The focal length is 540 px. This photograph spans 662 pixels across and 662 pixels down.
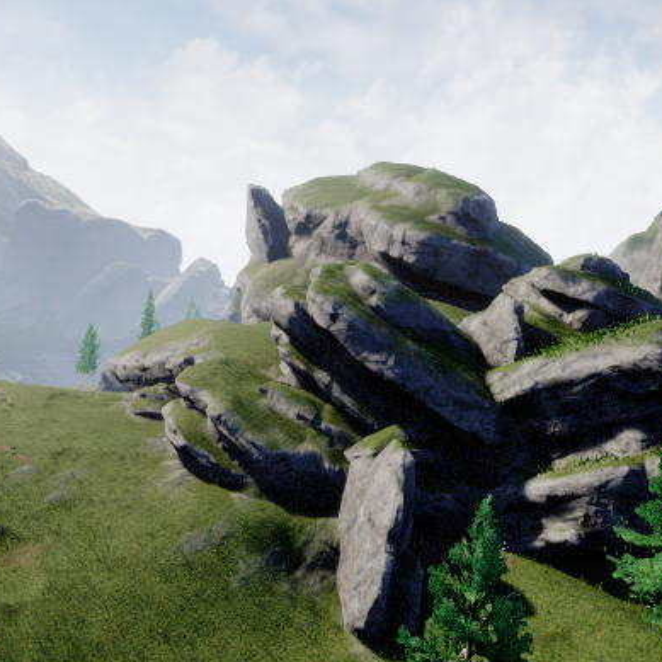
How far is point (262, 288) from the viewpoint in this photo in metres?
68.5

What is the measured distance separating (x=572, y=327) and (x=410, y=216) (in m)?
26.7

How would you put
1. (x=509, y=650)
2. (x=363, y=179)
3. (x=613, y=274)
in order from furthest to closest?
(x=363, y=179)
(x=613, y=274)
(x=509, y=650)

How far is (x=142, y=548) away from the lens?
30.2m

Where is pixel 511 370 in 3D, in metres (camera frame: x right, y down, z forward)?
(10.76, 2.16, 36.00)

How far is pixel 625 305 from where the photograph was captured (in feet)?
133

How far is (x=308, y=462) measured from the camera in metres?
36.4

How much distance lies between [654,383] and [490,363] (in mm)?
10631

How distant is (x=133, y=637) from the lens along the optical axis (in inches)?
1012

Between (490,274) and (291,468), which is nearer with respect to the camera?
(291,468)

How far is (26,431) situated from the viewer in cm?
3895

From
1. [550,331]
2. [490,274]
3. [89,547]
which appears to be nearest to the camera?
[89,547]

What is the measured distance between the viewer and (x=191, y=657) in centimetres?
2576

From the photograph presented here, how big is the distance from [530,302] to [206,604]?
30.8 metres

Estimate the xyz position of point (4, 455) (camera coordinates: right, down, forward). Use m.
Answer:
(-21.99, 8.35, 34.91)

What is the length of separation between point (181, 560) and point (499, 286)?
43024mm

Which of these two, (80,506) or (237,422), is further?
(237,422)

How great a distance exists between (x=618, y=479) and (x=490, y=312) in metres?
14.0

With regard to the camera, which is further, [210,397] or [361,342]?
[210,397]

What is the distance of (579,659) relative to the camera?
26.4 metres

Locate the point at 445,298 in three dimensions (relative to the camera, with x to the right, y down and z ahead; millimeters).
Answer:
(12221, -3913, 62981)

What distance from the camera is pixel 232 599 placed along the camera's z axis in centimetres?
2901

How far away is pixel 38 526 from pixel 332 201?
176ft
